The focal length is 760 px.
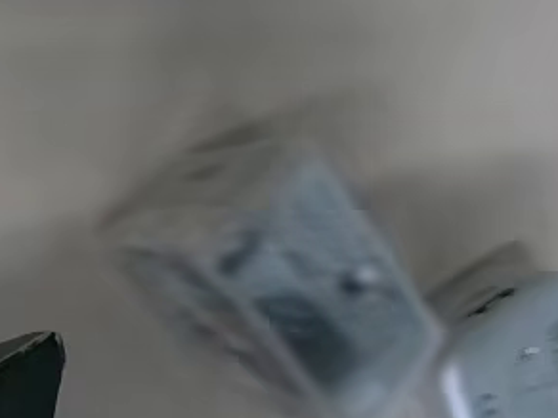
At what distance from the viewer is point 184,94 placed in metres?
0.140

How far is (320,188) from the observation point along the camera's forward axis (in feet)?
0.382

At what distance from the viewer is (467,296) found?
0.556ft

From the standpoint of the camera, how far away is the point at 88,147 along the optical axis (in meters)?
0.130

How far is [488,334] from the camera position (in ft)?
0.503

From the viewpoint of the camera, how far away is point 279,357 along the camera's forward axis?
0.117m

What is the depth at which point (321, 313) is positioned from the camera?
4.65 inches

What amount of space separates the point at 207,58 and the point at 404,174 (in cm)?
5.4

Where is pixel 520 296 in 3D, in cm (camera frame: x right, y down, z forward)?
(5.2, 1.9, 16.2)

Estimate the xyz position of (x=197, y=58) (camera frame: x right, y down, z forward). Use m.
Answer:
(-0.015, -0.027, 0.141)

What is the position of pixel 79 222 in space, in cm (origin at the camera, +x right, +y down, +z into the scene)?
(-3.4, 0.2, 12.9)

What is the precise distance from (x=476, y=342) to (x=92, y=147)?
8.4 cm

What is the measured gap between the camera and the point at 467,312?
16.2 cm

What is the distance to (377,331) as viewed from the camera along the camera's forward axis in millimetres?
125
